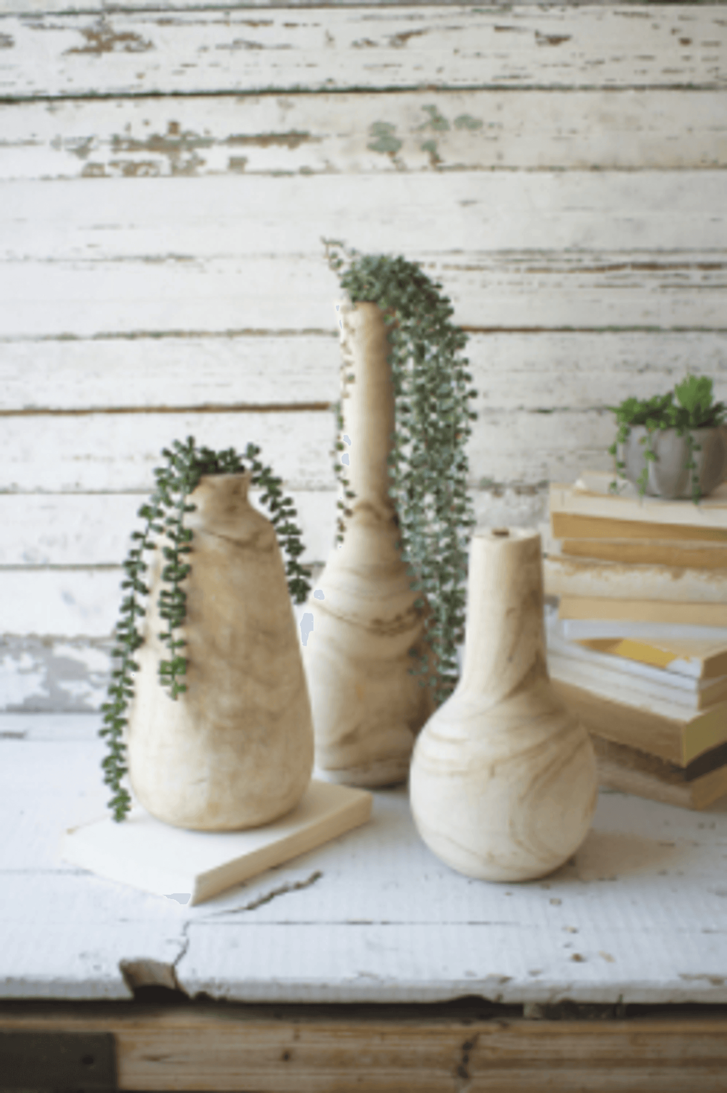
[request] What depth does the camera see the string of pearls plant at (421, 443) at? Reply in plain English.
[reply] Maybe 1.23 m.
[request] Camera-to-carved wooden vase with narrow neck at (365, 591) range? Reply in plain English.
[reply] Somewhere near 1.25 m.
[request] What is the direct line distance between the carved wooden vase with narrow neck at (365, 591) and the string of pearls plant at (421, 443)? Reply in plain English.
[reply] Roughly 0.13 m in a straight line.
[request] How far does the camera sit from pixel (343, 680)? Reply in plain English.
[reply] It's 1.24 m away.
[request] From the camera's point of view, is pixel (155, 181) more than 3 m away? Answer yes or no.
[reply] No.
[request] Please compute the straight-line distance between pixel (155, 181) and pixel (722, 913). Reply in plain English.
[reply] They're about 0.85 m apart.
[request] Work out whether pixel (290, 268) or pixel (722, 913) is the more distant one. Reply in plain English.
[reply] Pixel (290, 268), it's more distant.
